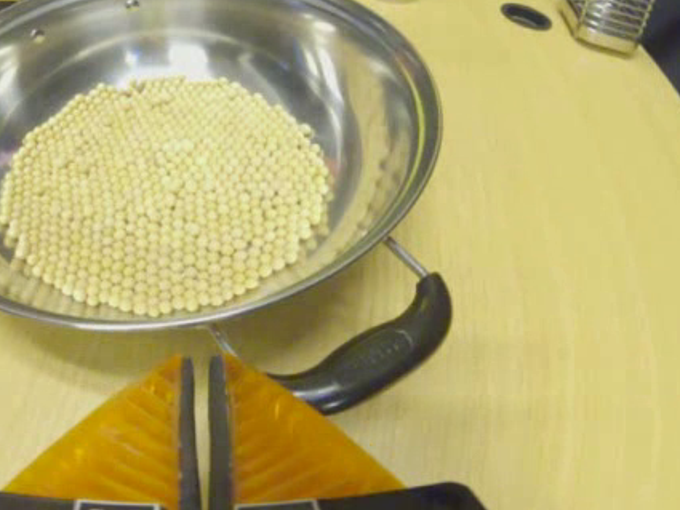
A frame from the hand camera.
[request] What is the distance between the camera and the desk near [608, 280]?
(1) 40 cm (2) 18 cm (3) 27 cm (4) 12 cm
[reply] (3)
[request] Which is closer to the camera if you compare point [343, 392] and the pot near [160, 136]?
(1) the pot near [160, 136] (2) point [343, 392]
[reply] (2)
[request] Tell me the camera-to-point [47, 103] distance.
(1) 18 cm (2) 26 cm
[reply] (2)
